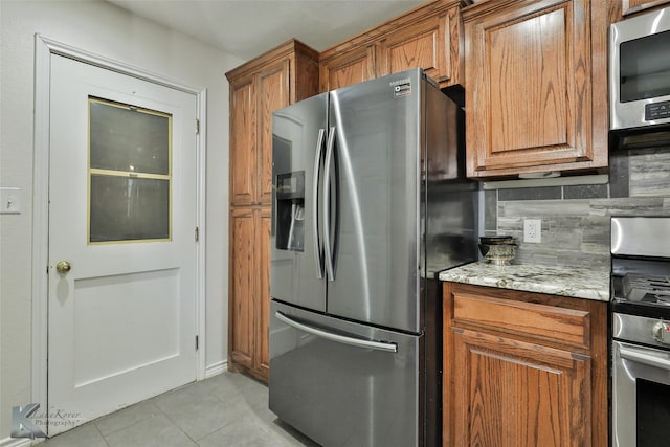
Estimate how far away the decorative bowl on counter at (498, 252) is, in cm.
166.2
